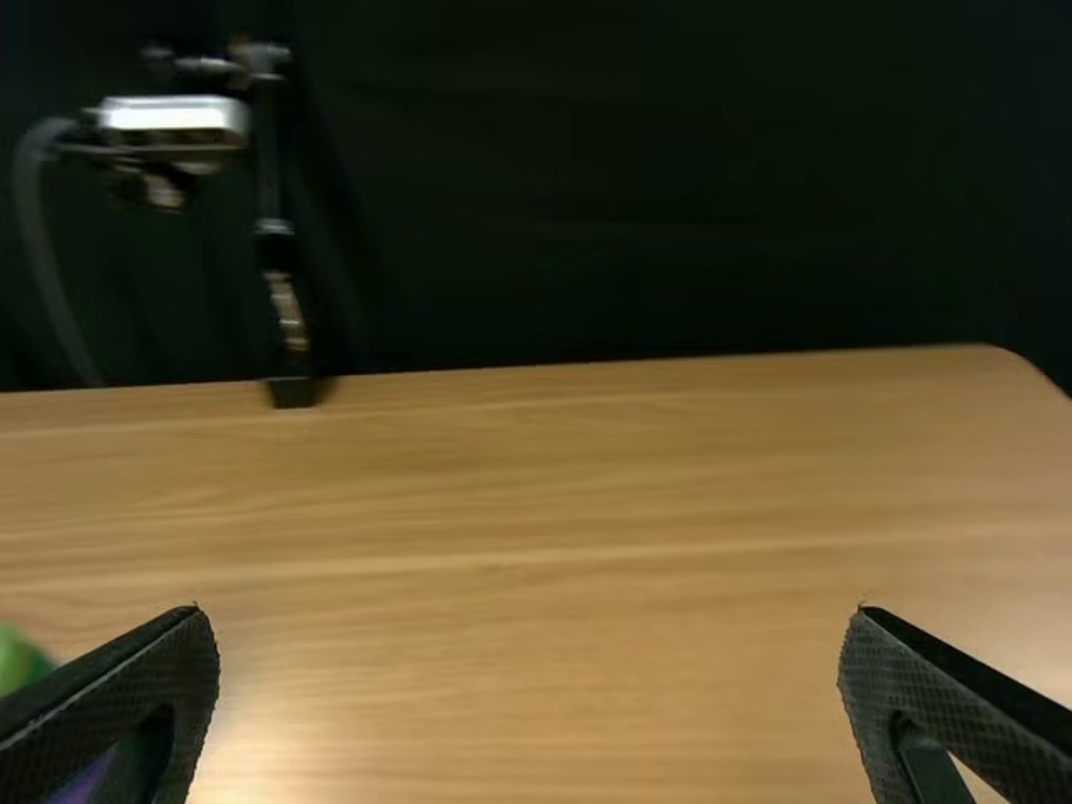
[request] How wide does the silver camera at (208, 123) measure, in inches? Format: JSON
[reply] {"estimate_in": 1.3}
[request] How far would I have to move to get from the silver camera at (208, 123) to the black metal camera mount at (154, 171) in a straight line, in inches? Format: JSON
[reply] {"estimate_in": 2.5}
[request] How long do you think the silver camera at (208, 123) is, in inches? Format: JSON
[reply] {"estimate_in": 3.7}
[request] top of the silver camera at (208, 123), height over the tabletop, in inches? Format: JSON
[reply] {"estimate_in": 10.7}
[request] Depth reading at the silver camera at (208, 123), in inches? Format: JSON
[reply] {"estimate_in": 16.7}
